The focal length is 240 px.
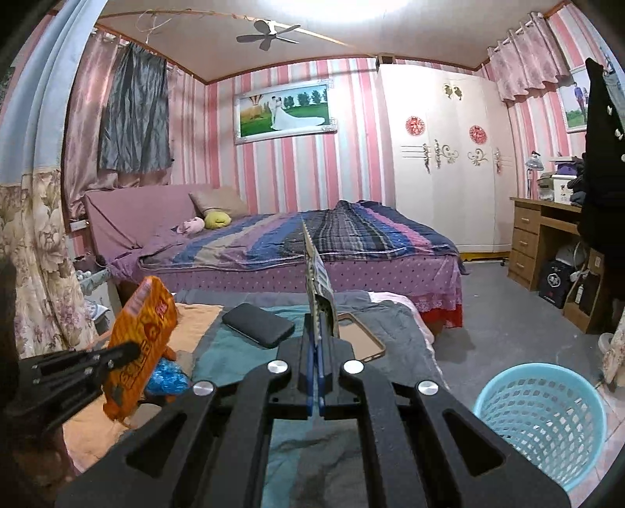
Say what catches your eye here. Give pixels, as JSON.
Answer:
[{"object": "blue mesh bin", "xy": [543, 421]}, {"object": "silvery printed wrapper", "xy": [318, 273]}]

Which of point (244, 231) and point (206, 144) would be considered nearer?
point (244, 231)

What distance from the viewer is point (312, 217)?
80.84 inches

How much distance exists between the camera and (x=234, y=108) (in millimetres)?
2669

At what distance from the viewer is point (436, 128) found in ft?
6.38

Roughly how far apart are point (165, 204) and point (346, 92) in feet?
8.03

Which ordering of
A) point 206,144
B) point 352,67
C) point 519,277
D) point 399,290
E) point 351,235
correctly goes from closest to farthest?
point 399,290, point 351,235, point 519,277, point 352,67, point 206,144

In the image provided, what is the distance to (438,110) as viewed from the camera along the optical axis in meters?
1.89

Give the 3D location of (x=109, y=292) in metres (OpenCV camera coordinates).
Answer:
(-1.345, 0.238, 1.157)

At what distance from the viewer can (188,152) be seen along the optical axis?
2.49 m

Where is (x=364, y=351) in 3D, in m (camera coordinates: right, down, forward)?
(0.084, 0.154, 0.367)

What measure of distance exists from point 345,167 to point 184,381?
2841 mm

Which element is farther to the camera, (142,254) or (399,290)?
(142,254)

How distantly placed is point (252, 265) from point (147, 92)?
2.00 meters

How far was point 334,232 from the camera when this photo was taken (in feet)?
4.21

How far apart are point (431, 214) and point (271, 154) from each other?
2.01 meters

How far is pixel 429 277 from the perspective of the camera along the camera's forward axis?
947mm

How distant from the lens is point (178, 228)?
1788 millimetres
